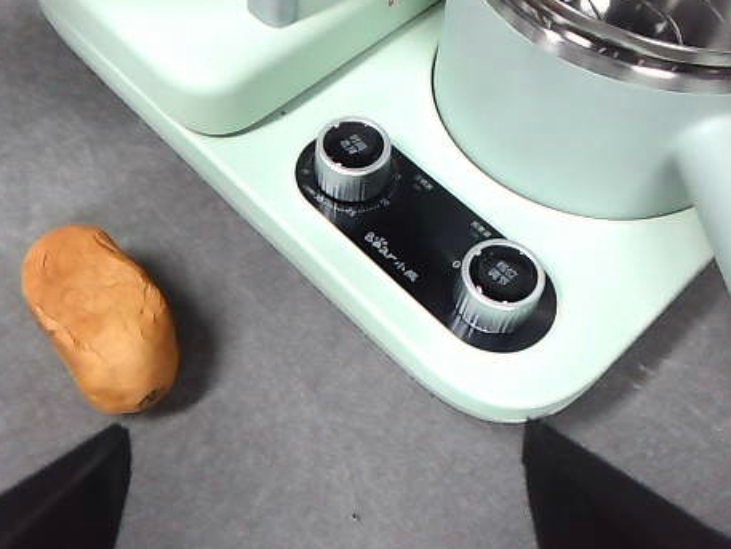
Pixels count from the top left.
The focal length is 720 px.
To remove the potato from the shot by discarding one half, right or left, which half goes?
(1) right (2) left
(2)
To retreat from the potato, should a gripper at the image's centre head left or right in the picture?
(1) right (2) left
(1)
